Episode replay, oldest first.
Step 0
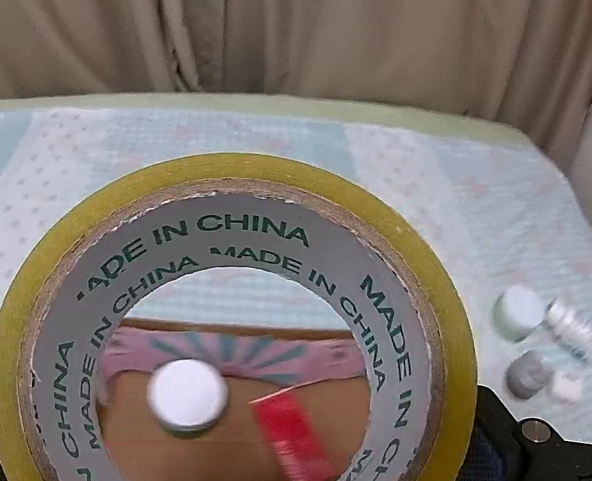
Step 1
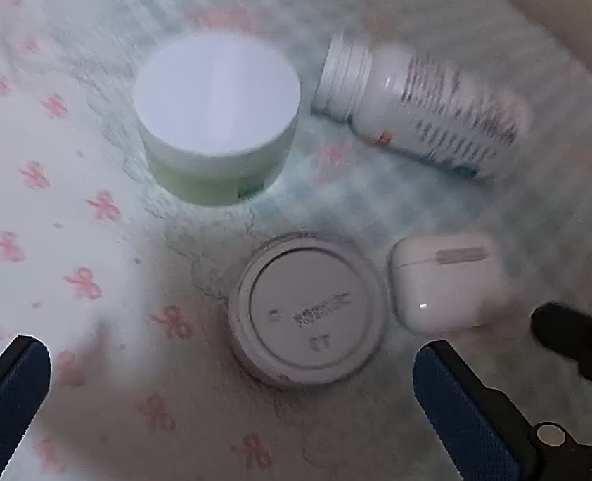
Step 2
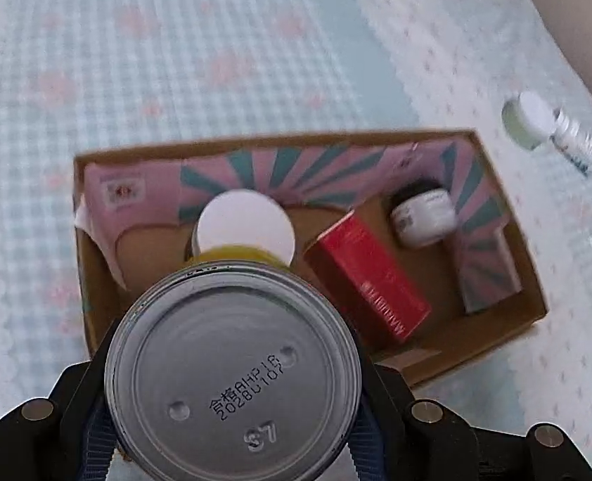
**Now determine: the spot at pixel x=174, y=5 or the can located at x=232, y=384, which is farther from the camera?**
the spot at pixel x=174, y=5

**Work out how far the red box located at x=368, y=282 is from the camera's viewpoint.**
315 mm

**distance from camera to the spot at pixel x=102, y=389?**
80 mm

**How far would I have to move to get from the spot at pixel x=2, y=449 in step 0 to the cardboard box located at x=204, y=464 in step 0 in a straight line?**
348 mm

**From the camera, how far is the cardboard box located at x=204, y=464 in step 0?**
364 mm

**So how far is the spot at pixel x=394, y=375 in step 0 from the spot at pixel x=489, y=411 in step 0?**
25 mm

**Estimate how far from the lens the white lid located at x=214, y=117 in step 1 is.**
146 mm

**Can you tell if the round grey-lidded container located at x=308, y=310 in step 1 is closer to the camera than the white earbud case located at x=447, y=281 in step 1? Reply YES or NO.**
YES

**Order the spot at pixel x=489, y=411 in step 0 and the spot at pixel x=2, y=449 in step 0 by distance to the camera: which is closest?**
the spot at pixel x=2, y=449 in step 0

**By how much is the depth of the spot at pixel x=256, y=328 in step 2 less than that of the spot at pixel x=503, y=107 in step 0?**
835 mm

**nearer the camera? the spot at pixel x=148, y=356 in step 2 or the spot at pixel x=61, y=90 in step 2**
the spot at pixel x=148, y=356 in step 2

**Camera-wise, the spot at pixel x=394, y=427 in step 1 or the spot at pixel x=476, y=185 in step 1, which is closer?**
the spot at pixel x=394, y=427 in step 1

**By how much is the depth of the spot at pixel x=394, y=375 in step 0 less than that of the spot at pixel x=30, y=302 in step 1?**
55 mm

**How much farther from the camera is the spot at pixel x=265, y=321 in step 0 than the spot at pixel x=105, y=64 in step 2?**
142 mm

